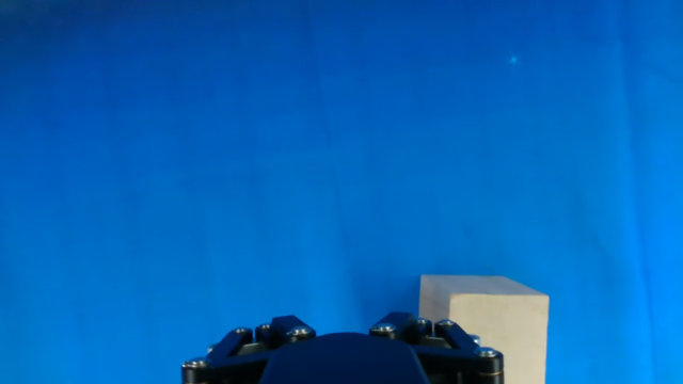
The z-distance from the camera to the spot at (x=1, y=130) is 29.6cm.
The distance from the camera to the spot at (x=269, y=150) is 31.6cm.
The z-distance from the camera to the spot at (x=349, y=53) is 32.0cm.
